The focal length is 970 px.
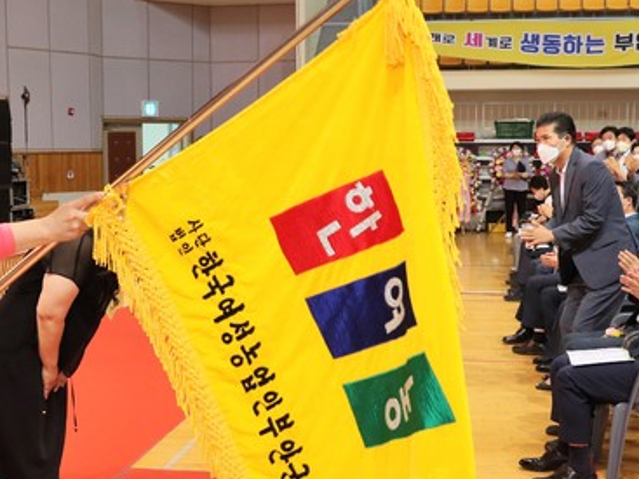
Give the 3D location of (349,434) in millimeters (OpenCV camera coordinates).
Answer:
(70, 462, 2287)

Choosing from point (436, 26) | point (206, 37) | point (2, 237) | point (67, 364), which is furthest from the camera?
point (206, 37)

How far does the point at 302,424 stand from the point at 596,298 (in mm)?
3198

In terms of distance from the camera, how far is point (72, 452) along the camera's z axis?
15.2 feet

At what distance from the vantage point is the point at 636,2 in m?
14.8

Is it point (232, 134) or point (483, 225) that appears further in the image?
point (483, 225)

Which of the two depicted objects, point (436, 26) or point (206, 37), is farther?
point (206, 37)

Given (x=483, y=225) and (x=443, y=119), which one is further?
(x=483, y=225)

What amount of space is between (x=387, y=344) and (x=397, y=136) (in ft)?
1.61

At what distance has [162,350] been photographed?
2.28 meters

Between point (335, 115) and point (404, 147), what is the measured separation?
18cm

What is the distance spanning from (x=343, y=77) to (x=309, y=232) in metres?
0.38

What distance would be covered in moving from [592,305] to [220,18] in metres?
12.4

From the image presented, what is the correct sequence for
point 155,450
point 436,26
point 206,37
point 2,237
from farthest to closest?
point 206,37
point 436,26
point 155,450
point 2,237

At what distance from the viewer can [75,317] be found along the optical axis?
3.22m

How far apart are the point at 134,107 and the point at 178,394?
13751 mm

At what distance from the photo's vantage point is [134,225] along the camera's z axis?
2299mm

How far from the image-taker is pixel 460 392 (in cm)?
230

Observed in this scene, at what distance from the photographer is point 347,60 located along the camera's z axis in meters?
2.31

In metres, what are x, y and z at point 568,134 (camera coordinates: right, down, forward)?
(1.29, -0.54, 5.08)

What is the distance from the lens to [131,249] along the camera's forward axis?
2294mm

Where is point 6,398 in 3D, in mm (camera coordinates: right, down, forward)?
(-1082, 547, 3297)

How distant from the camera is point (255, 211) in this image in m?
2.27
